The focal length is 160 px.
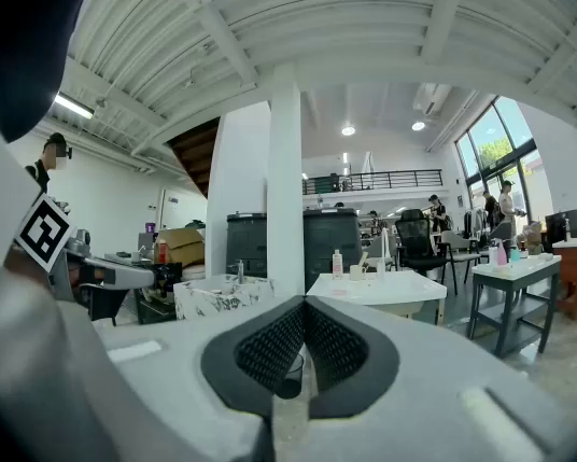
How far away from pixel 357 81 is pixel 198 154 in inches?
104.71

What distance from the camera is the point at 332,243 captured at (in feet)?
4.318

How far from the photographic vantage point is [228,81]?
144.0cm

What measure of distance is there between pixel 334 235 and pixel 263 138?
237.5 cm

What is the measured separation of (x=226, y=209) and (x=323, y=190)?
17.719 feet

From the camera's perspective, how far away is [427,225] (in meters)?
1.766

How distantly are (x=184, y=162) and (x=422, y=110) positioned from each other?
671.3cm

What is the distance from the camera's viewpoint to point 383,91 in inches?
141.19

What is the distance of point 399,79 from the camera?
1.011 m

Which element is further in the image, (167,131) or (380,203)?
(380,203)

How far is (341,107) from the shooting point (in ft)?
15.093

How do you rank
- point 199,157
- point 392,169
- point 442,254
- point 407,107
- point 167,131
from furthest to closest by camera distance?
point 392,169 → point 407,107 → point 199,157 → point 167,131 → point 442,254

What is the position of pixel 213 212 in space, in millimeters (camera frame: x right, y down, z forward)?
(-779, -181, 1631)

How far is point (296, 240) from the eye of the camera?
1.177m

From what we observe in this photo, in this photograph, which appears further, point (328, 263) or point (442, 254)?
point (442, 254)

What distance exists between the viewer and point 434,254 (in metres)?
1.693

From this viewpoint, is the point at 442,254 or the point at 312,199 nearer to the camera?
the point at 442,254

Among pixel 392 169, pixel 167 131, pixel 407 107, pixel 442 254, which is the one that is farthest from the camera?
pixel 392 169

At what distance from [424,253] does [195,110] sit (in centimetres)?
352.3

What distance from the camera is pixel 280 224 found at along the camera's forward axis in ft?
3.743

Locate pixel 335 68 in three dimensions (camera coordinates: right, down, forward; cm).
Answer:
(41.1, -155.9, 108.9)

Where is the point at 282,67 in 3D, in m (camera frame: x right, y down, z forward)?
(-0.111, -1.714, 1.247)

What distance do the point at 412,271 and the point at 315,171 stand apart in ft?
21.695
